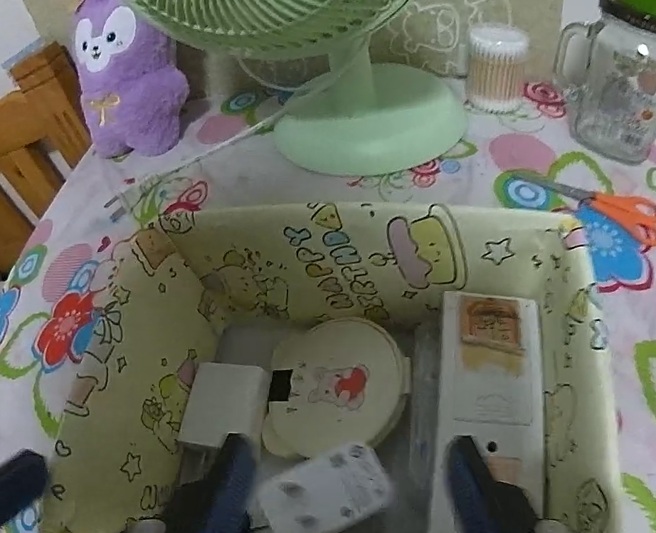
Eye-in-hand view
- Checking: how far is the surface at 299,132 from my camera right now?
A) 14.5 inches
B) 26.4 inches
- A
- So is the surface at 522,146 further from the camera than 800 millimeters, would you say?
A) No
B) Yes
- A
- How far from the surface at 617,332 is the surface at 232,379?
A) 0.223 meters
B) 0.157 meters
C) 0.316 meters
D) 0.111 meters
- A
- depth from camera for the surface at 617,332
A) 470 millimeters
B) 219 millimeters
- B
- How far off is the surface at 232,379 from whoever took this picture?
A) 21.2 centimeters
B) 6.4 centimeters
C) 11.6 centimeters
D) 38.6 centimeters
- A
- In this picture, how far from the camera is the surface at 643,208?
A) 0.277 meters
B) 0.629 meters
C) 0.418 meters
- A
